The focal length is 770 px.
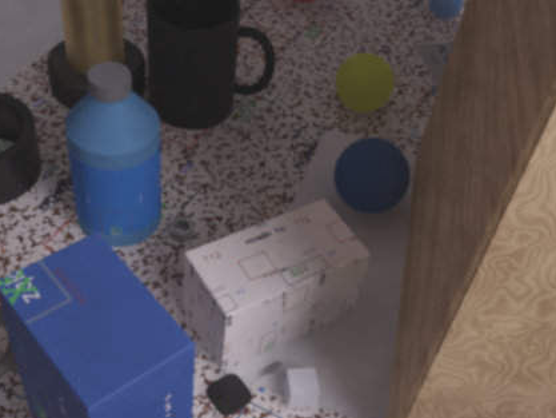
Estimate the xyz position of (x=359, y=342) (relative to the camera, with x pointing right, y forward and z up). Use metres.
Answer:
(0.063, 0.594, -0.104)

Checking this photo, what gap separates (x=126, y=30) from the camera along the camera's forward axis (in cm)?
83.9

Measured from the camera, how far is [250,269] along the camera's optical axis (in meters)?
0.539

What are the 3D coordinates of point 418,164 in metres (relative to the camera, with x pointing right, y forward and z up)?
(0.130, 0.715, 0.041)

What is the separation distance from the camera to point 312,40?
2.829 ft

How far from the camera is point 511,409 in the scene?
17.98 inches

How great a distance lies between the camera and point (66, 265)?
42.0 cm

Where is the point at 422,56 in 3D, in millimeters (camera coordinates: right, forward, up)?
(161, 862, 169)

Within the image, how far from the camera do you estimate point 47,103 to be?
2.445 ft

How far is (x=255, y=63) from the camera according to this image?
0.823 m

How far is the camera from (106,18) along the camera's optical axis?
27.06 inches

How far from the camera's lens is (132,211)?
1.997ft
